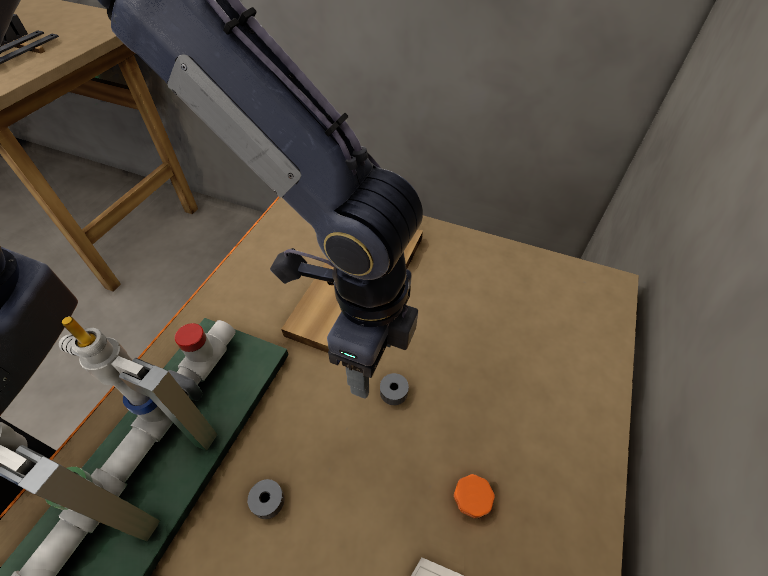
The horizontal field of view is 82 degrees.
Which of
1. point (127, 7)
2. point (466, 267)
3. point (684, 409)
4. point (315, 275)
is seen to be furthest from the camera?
point (466, 267)

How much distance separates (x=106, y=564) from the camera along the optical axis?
18.99 inches

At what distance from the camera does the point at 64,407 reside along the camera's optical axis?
1452 mm

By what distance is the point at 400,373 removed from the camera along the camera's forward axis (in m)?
0.652

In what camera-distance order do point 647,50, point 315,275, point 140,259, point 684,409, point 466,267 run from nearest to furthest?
1. point 315,275
2. point 684,409
3. point 466,267
4. point 647,50
5. point 140,259

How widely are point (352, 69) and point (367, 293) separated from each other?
3.970 ft

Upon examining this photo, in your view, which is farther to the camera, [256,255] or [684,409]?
[256,255]

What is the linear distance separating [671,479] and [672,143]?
711 mm

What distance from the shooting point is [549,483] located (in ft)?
1.825

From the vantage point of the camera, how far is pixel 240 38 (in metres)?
0.276

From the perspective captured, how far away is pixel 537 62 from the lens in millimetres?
1144

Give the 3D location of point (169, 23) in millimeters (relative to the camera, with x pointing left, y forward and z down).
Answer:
(130, 265, -160)

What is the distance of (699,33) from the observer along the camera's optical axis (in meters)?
0.970

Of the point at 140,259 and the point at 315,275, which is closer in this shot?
the point at 315,275

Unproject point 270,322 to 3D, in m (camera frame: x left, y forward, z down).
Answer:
(0.183, 0.707, 0.056)

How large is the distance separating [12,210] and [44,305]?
2.051m

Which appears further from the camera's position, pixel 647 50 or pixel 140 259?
pixel 140 259

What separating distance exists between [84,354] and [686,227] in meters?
0.824

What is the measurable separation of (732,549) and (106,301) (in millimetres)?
1949

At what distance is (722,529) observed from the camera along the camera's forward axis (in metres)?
0.388

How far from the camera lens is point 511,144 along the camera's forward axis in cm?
133.8

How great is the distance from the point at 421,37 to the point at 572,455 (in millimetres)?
1120

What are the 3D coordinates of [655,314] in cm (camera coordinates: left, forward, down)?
(-43.4, 70.0, 4.2)
